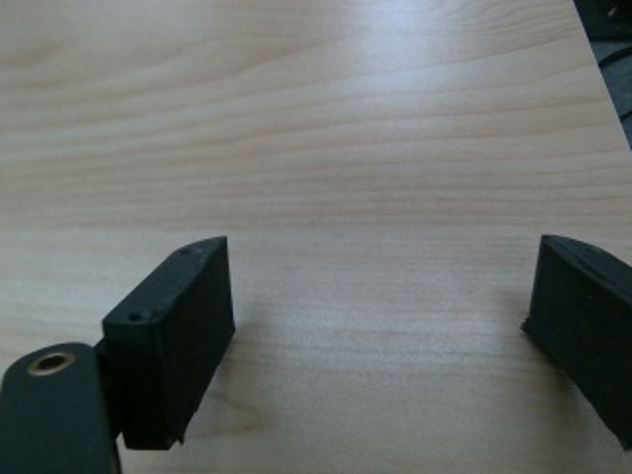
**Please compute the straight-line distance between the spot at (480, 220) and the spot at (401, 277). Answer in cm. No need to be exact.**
3

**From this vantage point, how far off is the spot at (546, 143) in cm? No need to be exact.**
13

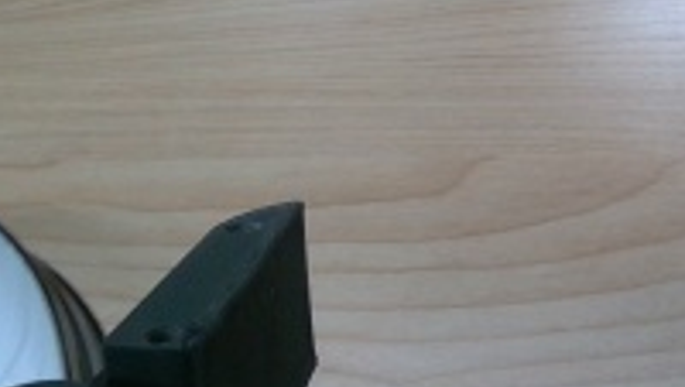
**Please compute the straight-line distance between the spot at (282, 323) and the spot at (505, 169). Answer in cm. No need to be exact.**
12

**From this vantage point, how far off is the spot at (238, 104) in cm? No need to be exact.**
25

